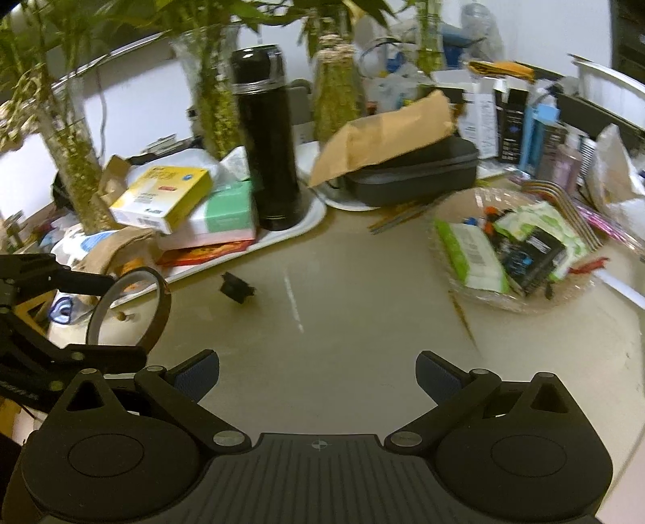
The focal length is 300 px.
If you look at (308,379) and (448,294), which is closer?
(308,379)

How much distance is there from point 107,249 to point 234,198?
170 millimetres

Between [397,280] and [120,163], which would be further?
[120,163]

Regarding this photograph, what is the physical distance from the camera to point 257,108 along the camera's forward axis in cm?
29.1

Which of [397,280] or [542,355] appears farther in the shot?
[397,280]

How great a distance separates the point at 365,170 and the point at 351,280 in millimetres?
139

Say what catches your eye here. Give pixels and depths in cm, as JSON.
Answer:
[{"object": "black case", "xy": [415, 173], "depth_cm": 35.2}, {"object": "small black cap", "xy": [236, 287], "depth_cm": 29.4}, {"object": "green box", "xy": [230, 210], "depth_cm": 34.9}, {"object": "yellow box", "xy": [161, 200], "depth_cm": 31.8}, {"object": "black flask", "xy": [268, 137], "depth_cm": 31.8}, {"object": "white tray", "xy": [315, 218], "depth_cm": 39.3}]

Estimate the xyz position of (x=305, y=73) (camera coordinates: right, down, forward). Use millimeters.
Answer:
(-45, -653, 798)

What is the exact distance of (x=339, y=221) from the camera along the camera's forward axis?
409 millimetres

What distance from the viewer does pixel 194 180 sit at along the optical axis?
13.29 inches

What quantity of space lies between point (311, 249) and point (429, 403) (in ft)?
0.75

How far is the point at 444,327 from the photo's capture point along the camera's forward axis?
0.27 m

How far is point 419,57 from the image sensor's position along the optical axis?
19.51 inches

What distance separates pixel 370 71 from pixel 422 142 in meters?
0.85

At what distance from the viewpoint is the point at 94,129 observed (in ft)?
2.27

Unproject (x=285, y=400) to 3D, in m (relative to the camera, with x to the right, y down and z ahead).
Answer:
(-0.028, 0.100, 0.235)

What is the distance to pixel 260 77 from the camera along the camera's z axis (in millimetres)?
264

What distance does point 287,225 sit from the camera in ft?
1.30
